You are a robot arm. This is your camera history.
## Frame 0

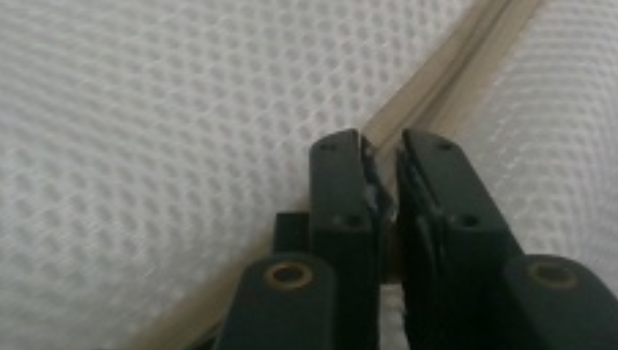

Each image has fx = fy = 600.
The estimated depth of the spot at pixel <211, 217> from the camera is 10.3 cm.
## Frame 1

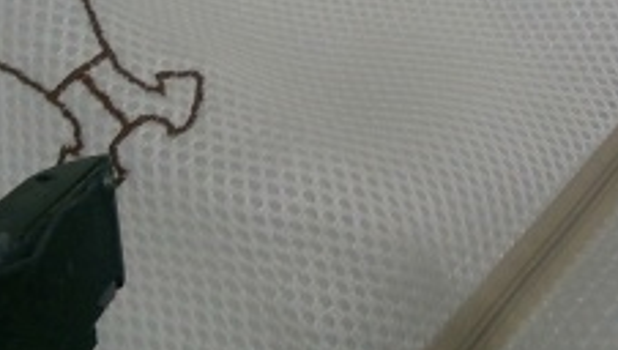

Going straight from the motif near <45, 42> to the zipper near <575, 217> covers 14.3 cm.
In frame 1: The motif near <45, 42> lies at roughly 15.0 cm from the camera.
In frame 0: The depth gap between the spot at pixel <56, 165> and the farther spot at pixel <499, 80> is 3.8 cm.
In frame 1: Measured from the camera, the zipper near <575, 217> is 15.4 cm away.
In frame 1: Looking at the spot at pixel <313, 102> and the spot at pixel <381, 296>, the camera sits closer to the spot at pixel <381, 296>.
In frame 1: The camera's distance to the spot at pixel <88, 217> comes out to 8.5 cm.
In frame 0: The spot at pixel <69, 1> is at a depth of 11.3 cm.
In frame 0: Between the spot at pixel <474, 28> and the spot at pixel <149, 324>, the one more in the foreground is the spot at pixel <149, 324>.
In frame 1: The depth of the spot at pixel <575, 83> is 17.4 cm.
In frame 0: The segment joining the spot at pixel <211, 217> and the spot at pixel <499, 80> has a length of 7.8 cm.
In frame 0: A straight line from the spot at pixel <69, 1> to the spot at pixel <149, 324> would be 6.5 cm long.
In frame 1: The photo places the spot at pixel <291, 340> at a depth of 13.5 cm.
